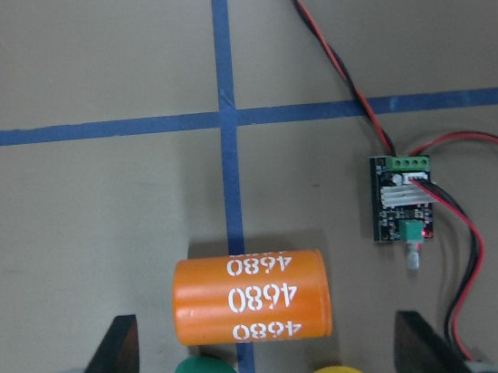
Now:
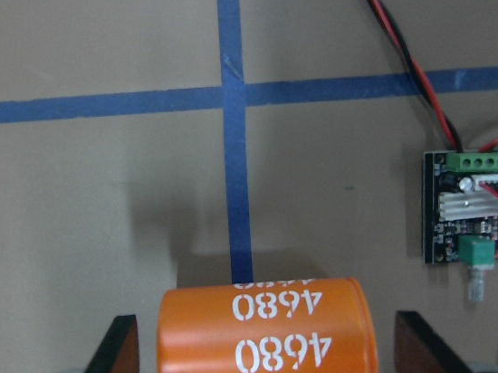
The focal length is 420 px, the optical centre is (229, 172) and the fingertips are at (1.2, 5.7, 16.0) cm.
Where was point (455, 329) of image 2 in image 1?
[402, 294]
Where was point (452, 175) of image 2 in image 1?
[388, 173]
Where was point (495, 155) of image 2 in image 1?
[419, 157]
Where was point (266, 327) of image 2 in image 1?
[250, 280]
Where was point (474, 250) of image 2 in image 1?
[407, 228]
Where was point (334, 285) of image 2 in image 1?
[301, 253]
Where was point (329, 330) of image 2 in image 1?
[295, 282]
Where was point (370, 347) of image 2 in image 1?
[325, 294]
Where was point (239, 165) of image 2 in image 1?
[233, 169]
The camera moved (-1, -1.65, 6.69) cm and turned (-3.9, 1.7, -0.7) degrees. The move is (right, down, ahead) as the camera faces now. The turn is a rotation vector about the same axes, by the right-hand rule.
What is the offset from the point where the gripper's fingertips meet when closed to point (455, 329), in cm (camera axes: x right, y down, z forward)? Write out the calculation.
In image 1: (402, 294)
Lens distortion: small
With the camera's turn undone = (402, 294) rotated by (3.9, -1.7, 0.7) degrees = (383, 264)
Shift in x = 383 - 455 = -72 px
Pixels from centre = 383 - 229 = 154 px
Depth = (focal length * move right - pixels from centre * move ahead) / shift = (420 * (-1) - 154 * 6.69) / (-72) = (-420 - 1030.26) / (-72) = -1450.26 / (-72) = 20.1 cm
Right of the camera = (x - centre x) * depth / focal length = (455 - 229) * 20.1 / 420 = 10.8 cm
Down from the camera = (y - centre y) * depth / focal length = (329 - 172) * 20.1 / 420 = 7.5 cm
From the fingertips = (right, down, depth) - fingertips = (10.8, 7.5, 20.1) - (1.2, 5.7, 16.0) = (9.6, 1.8, 4.1) cm
Would the fingertips close on that exact spot? no
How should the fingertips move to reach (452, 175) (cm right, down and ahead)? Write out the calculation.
In image 1: (388, 173)
Lens distortion: small
With the camera's turn undone = (388, 173) rotated by (3.9, -1.7, 0.7) degrees = (374, 146)
Shift in x = 374 - 452 = -78 px
Pixels from centre = 374 - 229 = 145 px
Depth = (focal length * move right - pixels from centre * move ahead) / shift = (420 * (-1) - 145 * 6.69) / (-78) = (-420 - 970.05) / (-78) = -1390.05 / (-78) = 17.8 cm
Right of the camera = (x - centre x) * depth / focal length = (452 - 229) * 17.8 / 420 = 9.5 cm
Down from the camera = (y - centre y) * depth / focal length = (175 - 172) * 17.8 / 420 = 0.1 cm
From the fingertips = (right, down, depth) - fingertips = (9.5, 0.1, 17.8) - (1.2, 5.7, 16.0) = (8.3, -5.6, 1.8) cm
Would the fingertips close on that exact spot? no
